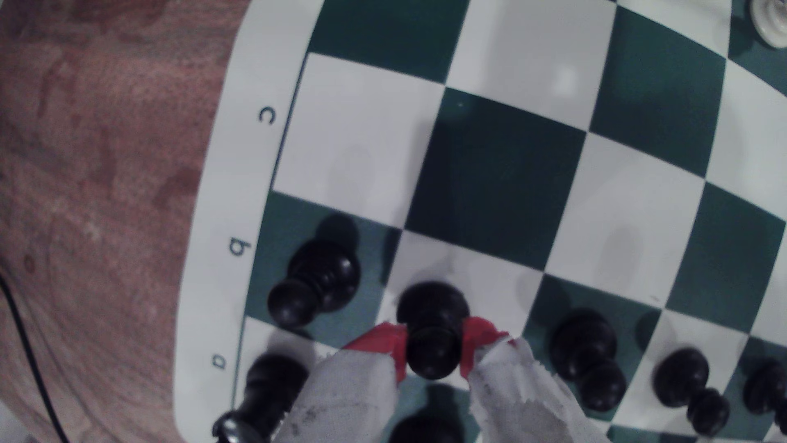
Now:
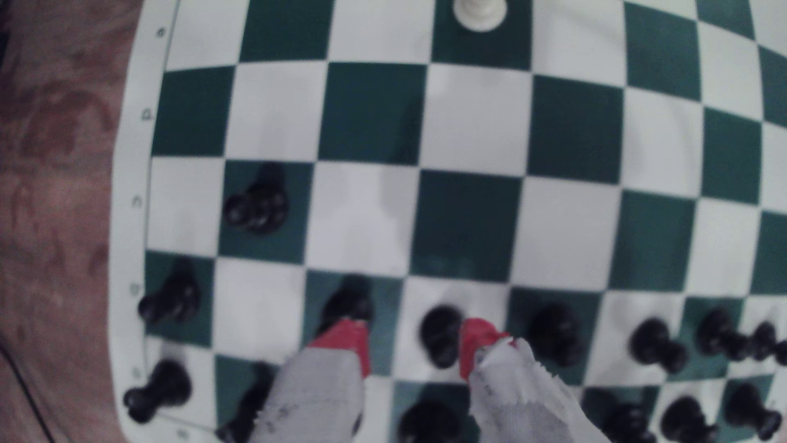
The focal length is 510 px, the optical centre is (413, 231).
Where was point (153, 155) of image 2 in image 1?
[310, 49]
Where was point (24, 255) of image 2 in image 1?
[50, 159]
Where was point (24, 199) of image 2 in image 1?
[64, 81]
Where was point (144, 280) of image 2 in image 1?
[257, 239]
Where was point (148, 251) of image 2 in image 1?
[271, 195]
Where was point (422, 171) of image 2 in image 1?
[704, 183]
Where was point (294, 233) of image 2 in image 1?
[534, 221]
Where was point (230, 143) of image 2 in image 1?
[458, 65]
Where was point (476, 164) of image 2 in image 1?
[752, 192]
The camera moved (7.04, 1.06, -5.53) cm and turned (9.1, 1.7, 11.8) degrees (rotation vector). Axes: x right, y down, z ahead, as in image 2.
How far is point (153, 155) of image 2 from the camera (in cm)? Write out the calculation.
Same point in image 1: (310, 49)
Lens distortion: too large to triangulate
Estimated depth: about 18.2 cm
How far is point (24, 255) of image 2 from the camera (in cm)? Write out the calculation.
Same point in image 1: (50, 159)
Lens distortion: too large to triangulate
Estimated depth: about 19.2 cm
